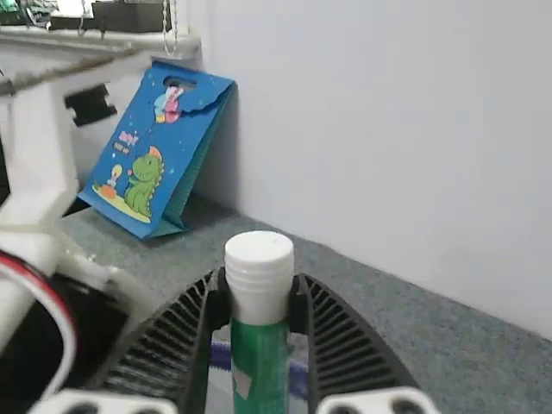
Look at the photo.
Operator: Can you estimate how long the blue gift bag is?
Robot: That's around 26.4 cm.
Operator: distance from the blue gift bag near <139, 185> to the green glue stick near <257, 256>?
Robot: Around 51.8 cm, point to point.
